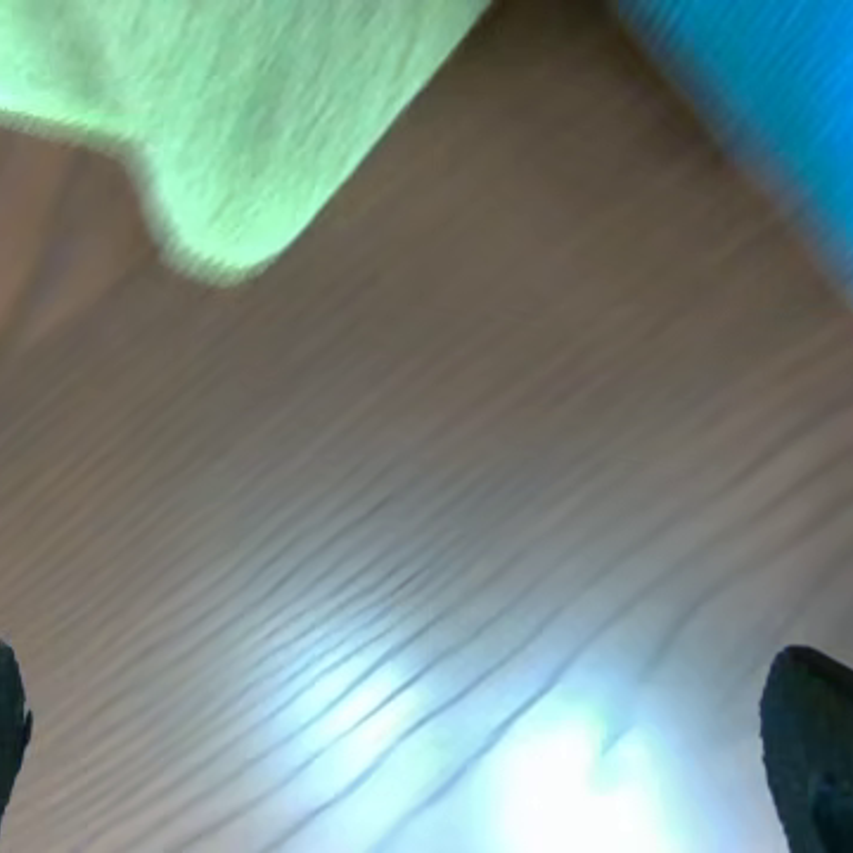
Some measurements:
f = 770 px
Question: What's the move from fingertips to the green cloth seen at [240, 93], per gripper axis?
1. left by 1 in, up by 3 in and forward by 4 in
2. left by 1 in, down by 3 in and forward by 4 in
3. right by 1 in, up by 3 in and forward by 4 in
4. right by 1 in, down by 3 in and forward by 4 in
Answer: 1.

